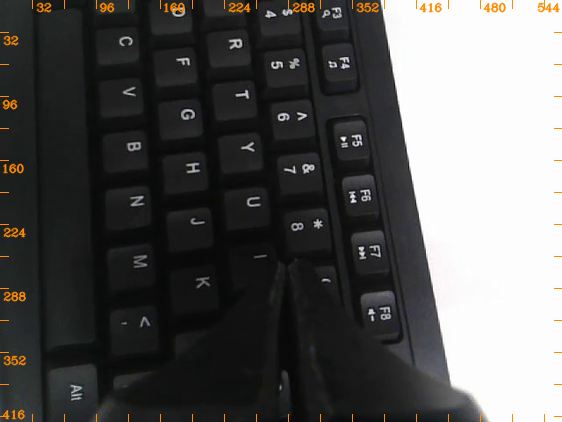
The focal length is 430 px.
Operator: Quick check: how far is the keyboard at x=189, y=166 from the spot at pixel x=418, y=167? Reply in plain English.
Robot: The straight-line distance between the keyboard at x=189, y=166 and the spot at pixel x=418, y=167 is 89 mm.
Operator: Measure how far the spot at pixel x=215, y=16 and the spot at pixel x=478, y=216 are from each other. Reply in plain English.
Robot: In the real scene, the spot at pixel x=215, y=16 and the spot at pixel x=478, y=216 are separated by 124 mm, point to point.
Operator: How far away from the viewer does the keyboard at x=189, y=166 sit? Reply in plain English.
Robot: Looking through the camera, the keyboard at x=189, y=166 is about 144 mm away.
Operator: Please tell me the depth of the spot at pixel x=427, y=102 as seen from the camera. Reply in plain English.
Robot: Along the camera's viewing axis, the spot at pixel x=427, y=102 is 176 mm out.
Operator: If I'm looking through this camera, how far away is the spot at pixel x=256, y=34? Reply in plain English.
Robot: The z-distance from the camera to the spot at pixel x=256, y=34 is 154 mm.
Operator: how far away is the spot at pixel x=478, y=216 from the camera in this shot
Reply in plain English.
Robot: From the lens, the spot at pixel x=478, y=216 is about 170 mm away.
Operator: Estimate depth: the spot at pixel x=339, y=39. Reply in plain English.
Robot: The image puts the spot at pixel x=339, y=39 at a depth of 155 mm.
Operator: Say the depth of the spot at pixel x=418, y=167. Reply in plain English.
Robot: The estimated depth of the spot at pixel x=418, y=167 from the camera is 172 mm.
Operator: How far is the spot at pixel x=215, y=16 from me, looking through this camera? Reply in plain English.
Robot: In camera coordinates, the spot at pixel x=215, y=16 has a depth of 153 mm.
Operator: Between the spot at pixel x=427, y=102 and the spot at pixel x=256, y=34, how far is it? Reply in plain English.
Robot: The 3D distance between the spot at pixel x=256, y=34 and the spot at pixel x=427, y=102 comes to 74 mm.
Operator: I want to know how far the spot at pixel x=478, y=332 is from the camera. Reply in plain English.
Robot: The range from the camera to the spot at pixel x=478, y=332 is 162 mm.
